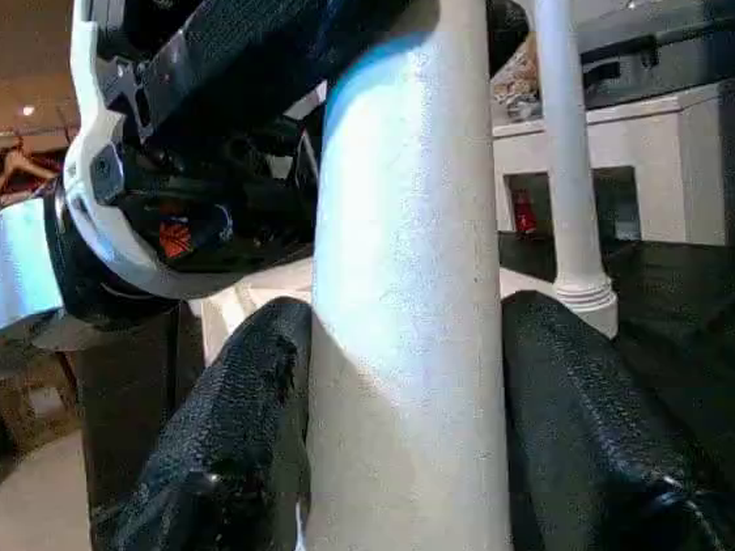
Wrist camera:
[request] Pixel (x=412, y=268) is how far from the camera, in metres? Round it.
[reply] 0.09 metres
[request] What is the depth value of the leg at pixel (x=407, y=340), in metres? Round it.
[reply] 0.09 metres
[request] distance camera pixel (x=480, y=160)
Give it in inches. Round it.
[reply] 4 inches
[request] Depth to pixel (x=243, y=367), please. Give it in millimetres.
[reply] 79 millimetres
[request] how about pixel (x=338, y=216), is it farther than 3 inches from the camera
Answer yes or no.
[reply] yes
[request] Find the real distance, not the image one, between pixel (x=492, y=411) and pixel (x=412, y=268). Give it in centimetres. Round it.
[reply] 3 centimetres
